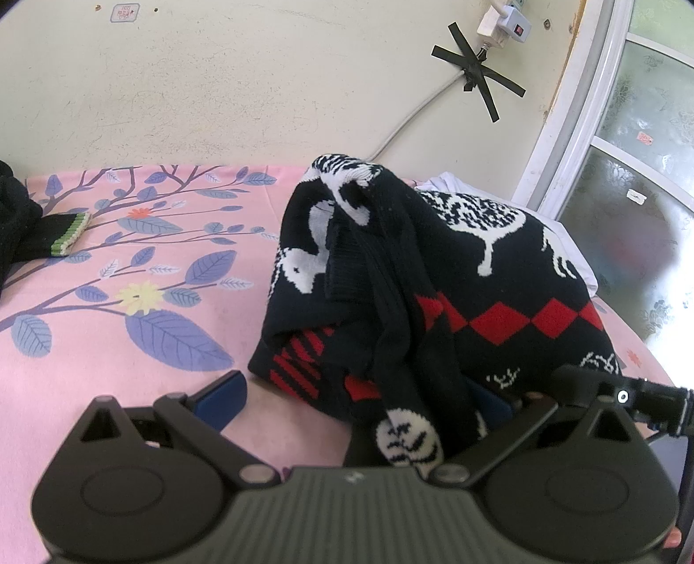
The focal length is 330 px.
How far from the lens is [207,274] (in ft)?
0.66

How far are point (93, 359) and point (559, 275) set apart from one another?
23.9 cm

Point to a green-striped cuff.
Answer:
(69,234)

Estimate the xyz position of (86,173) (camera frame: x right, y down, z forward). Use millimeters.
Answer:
(-308, -133, 281)

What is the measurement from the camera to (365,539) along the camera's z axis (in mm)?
41

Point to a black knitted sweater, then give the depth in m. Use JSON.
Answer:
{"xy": [434, 278], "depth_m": 0.128}

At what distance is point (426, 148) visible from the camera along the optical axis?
47.0cm

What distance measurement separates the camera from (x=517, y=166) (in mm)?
573

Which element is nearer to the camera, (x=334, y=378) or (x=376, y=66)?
(x=334, y=378)

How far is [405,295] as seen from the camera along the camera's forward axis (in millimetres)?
121

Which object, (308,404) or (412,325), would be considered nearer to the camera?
(412,325)

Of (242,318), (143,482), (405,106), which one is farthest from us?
(405,106)

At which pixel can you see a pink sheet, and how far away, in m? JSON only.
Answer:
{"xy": [81, 375], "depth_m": 0.113}

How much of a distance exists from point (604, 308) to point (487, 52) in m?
0.43

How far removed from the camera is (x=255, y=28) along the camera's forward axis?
27.5 centimetres

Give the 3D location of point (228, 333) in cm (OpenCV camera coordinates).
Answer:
(-6.3, 2.7, 16.6)

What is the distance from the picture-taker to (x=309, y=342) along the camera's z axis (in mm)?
136

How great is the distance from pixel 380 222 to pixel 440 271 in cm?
3.1

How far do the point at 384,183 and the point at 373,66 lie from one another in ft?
1.12

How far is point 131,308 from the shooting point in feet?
0.51
